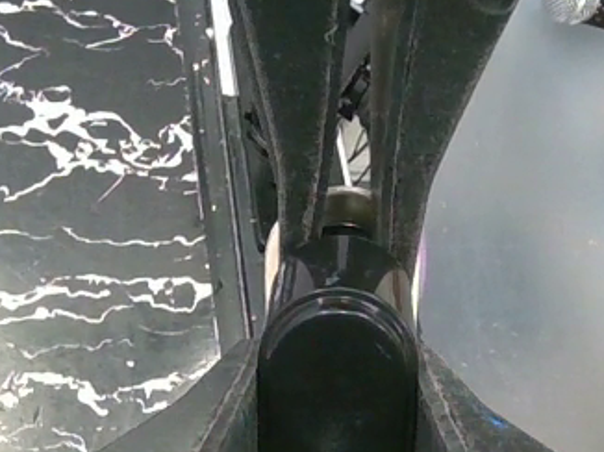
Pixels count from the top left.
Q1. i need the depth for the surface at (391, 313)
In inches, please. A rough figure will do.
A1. That's 5 in.

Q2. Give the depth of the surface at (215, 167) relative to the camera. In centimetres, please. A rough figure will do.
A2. About 52 cm.

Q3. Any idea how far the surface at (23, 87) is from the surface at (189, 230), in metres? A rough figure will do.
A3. Around 0.15 m.

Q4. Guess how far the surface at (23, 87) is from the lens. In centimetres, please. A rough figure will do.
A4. It's 51 cm away.

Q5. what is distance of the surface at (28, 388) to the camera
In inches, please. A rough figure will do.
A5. About 16 in.

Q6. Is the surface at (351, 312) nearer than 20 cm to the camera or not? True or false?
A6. True

